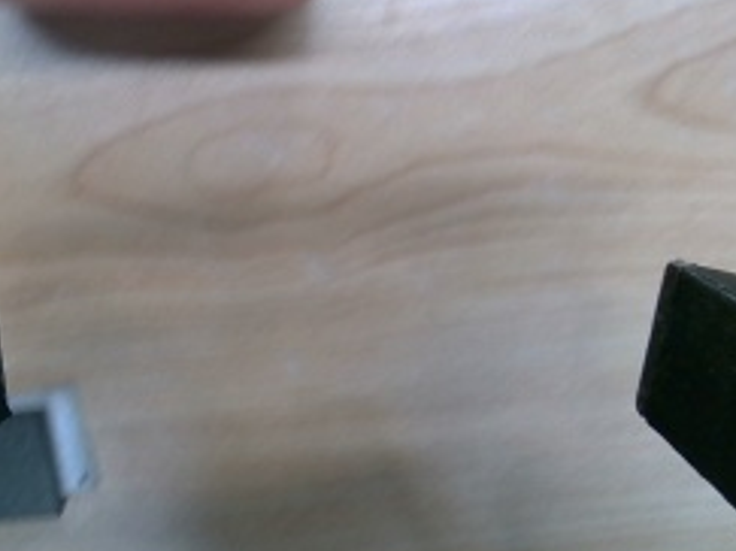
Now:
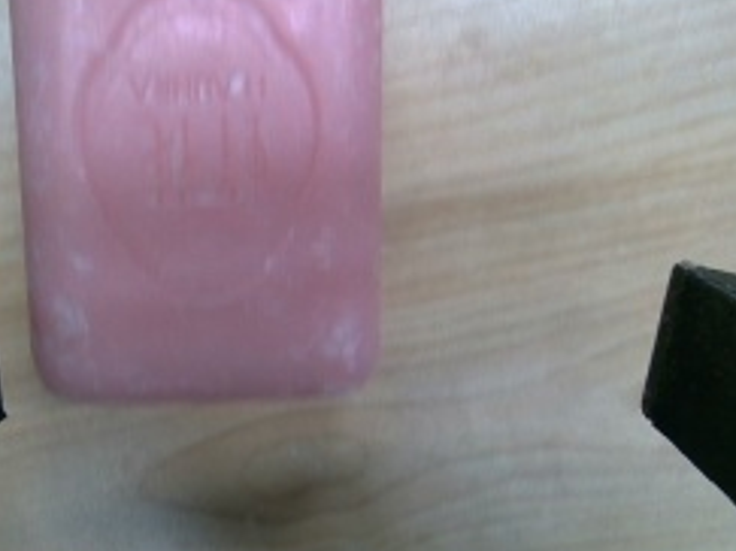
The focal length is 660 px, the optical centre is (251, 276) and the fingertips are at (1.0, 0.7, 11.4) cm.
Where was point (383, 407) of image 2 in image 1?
[349, 92]
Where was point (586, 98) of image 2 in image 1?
out of view
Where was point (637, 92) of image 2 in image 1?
out of view
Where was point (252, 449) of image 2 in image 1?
[203, 135]
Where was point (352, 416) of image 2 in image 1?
[315, 99]
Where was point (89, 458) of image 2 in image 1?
[14, 140]
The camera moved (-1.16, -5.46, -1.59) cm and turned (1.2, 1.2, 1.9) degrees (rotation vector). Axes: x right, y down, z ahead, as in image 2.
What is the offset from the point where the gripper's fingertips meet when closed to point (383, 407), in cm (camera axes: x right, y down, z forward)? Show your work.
Match in image 1: (349, 92)
Lens distortion: small
With the camera's turn undone = (349, 92) rotated by (-1.2, -1.2, -1.9) degrees = (329, 104)
Disparity in y = 104 - 407 = -303 px
Pixels from centre = 104 - 276 = -172 px
Depth = (focal length × move down - pixels from centre × move ahead) / disparity = (660 × (-5.46) - (-172) × (-1.59)) / (-303) = (-3603.6 - 273.48) / (-303) = -3877.08 / (-303) = 12.8 cm
Right of the camera = (x - centre x) × depth / focal length = (383 - 251) × 12.8 / 660 = 2.6 cm
Down from the camera = (y - centre y) × depth / focal length = (407 - 276) × 12.8 / 660 = 2.5 cm
Offset = (right, down, depth) - fingertips = (2.6, 2.5, 12.8) - (1.0, 0.7, 11.4) = (1.6, 1.8, 1.4) cm
Between the fingers? no
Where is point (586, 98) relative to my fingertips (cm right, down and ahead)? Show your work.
Match in image 1: out of view, so can't triangulate
Depth by eye ≈ 11.9 cm
Right of the camera = (x - centre x) × depth / focal length = (586 - 251) × 11.9 / 660 = 6.0 cm
Down from the camera = (y - centre y) × depth / focal length = (98 - 276) × 11.9 / 660 = -3.2 cm
Offset = (right, down, depth) - fingertips = (6.0, -3.2, 11.9) - (1.0, 0.7, 11.4) = (5.0, -3.9, 0.5) cm
Between the fingers? no
